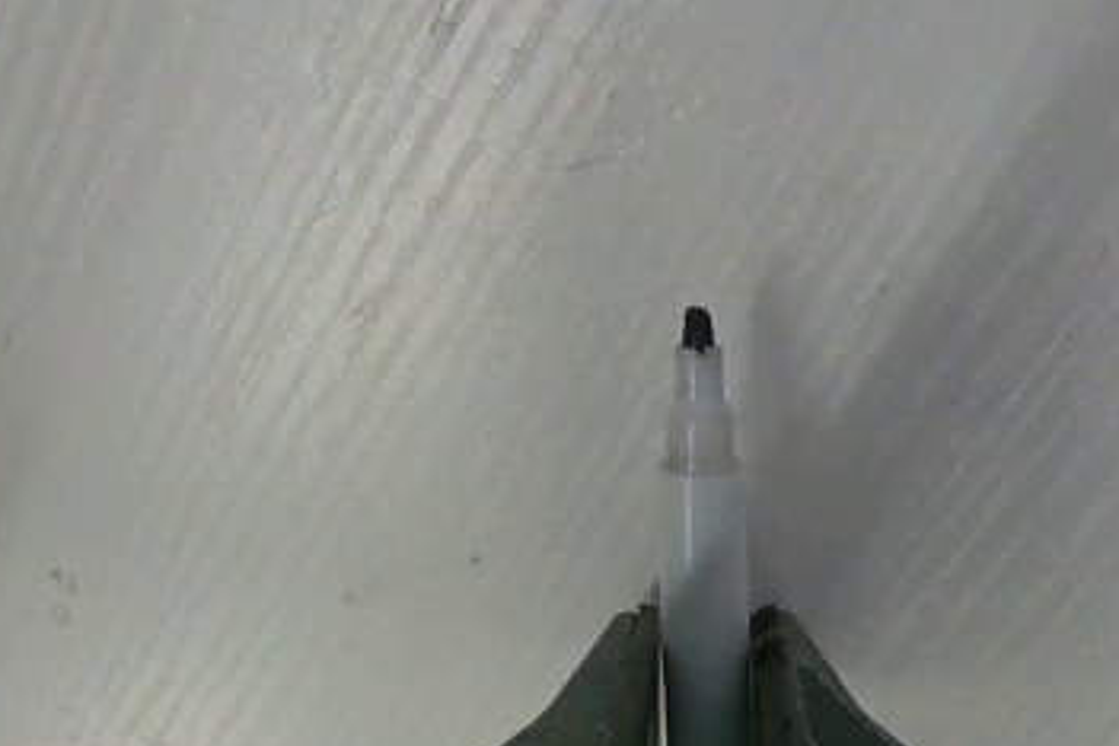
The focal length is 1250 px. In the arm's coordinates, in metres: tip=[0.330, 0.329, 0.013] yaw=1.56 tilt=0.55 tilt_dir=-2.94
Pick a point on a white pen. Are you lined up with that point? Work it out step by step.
White pen: pixel (702, 591)
Going straight down, the gripper lands at: (704, 626)
Error right in the image ≈ 0.003 m
Error up in the image ≈ 0.014 m
Image right, in the arm's axes = (cos(yaw), sin(yaw)) = (cos(1.56), sin(1.56)) = (0.011, 1.000)
Image up, in the arm's axes = (-sin(yaw), cos(yaw)) = (-1.000, 0.011)
Move = error right × image right + error up × image up = 0.003 × (0.011, 1.000) + 0.014 × (-1.000, 0.011) = (-0.014, 0.003) m
Target = tip + move = (0.330, 0.329) + (-0.014, 0.003) = (0.316, 0.332) m
Length of the move = √((-0.014)² + 0.003²) = 0.014 m
Lined up (within 0.02 m)? 0.014 < 0.02, so yes
